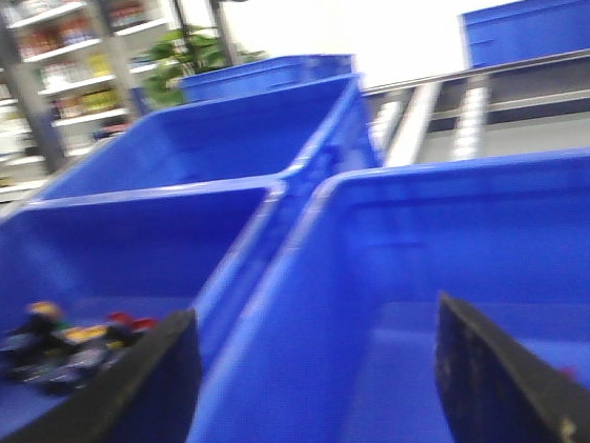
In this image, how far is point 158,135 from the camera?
961mm

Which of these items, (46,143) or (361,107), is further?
(46,143)

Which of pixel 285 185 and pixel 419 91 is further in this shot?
pixel 419 91

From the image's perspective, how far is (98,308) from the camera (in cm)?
73.8

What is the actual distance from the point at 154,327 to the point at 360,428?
1.276 ft

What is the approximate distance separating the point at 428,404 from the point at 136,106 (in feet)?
4.798

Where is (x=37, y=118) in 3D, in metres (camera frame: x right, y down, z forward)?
(-0.640, -0.257, 1.302)

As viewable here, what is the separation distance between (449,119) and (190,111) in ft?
1.738

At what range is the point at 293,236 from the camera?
434 millimetres

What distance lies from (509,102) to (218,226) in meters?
0.738

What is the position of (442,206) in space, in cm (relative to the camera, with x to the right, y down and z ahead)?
(13.4, -1.3, 47.0)

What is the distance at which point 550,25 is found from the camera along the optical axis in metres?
1.287

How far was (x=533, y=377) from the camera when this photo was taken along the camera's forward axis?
81 millimetres

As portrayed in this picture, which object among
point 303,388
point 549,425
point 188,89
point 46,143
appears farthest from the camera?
point 188,89

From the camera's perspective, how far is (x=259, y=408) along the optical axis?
1.140 feet

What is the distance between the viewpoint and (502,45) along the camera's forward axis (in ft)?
4.438

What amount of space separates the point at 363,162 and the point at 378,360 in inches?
12.49

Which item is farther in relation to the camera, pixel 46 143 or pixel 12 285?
pixel 46 143

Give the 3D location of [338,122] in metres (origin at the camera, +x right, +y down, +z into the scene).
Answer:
(0.054, -0.124, 0.645)

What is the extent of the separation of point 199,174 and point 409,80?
1.701ft

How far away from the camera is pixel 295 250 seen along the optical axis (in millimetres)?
414

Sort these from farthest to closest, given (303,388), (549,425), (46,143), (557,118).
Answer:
(46,143), (557,118), (303,388), (549,425)

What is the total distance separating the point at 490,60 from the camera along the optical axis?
4.523 ft
